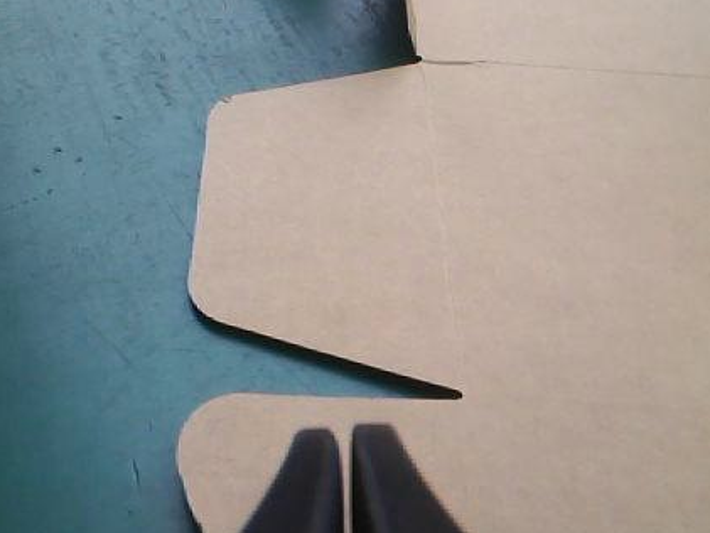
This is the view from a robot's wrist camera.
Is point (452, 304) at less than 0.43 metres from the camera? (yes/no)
yes
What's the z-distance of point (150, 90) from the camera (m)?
0.374 metres
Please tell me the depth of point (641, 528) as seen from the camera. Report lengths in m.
0.270 metres
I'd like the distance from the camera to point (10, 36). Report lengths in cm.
38.6 centimetres
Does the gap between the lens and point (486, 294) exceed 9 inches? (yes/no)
yes
